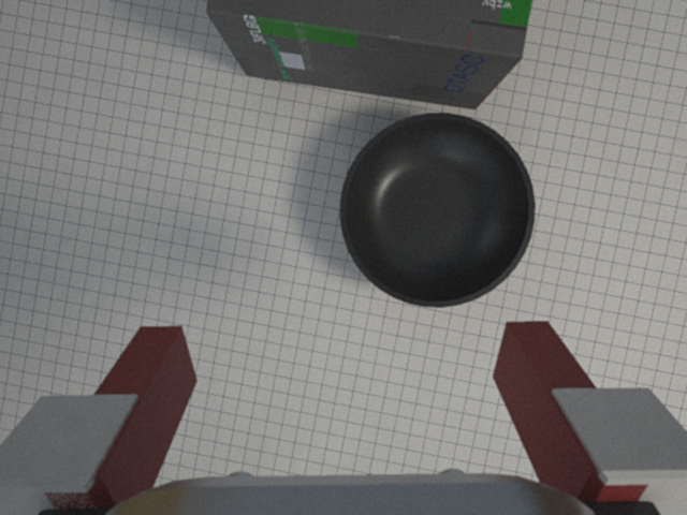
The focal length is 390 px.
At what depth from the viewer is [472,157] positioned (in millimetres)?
194

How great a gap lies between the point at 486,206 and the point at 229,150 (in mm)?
139

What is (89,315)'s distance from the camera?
0.701 ft

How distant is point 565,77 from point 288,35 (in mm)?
145

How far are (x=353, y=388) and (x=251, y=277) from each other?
0.270 feet

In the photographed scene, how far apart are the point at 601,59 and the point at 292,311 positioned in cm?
20.9

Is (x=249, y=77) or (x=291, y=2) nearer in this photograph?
(x=291, y=2)

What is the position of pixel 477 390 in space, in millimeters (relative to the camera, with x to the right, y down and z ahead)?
(72, 72, 209)

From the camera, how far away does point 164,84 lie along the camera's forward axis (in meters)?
0.208

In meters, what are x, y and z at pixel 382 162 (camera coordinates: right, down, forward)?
(0.020, -0.048, 0.195)

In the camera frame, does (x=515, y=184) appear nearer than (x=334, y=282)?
Yes

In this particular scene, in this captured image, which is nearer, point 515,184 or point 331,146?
point 515,184

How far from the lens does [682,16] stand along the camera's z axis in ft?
0.654

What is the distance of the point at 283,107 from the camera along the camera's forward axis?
0.207 meters

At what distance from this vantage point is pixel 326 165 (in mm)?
207

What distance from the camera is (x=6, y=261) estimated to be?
0.701ft

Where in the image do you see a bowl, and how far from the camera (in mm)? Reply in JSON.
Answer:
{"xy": [437, 209], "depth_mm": 202}

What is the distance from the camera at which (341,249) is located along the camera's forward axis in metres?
0.208
